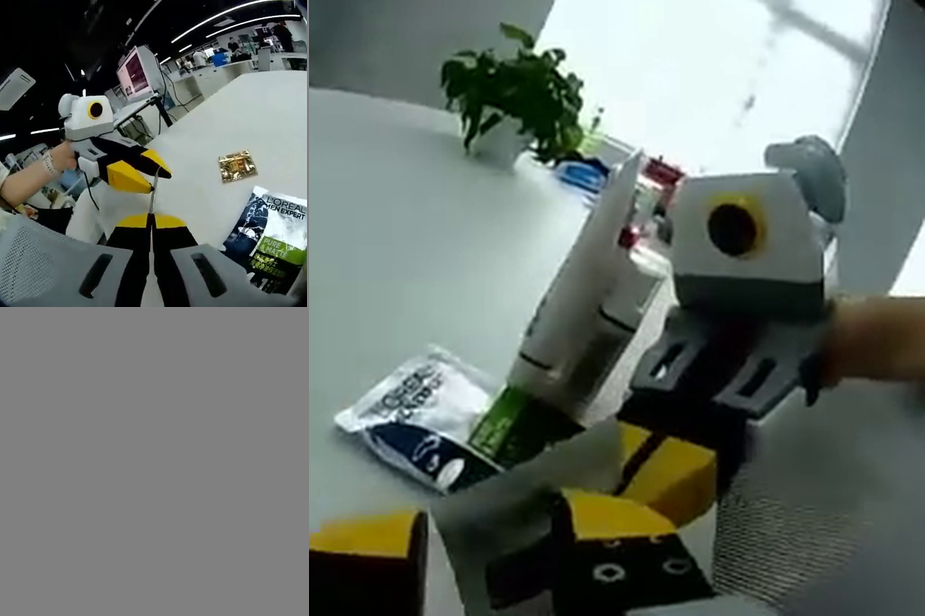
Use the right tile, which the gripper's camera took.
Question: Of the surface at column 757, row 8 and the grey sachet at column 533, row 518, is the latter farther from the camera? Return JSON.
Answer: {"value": false}

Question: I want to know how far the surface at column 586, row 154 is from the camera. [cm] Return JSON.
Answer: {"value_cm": 170.7}

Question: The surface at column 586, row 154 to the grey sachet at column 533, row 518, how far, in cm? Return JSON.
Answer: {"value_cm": 170.7}

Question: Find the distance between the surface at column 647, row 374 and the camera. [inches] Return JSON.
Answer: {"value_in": 8.0}

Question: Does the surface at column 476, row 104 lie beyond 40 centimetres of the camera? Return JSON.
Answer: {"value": true}

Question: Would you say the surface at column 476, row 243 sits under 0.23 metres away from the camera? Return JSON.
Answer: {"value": false}

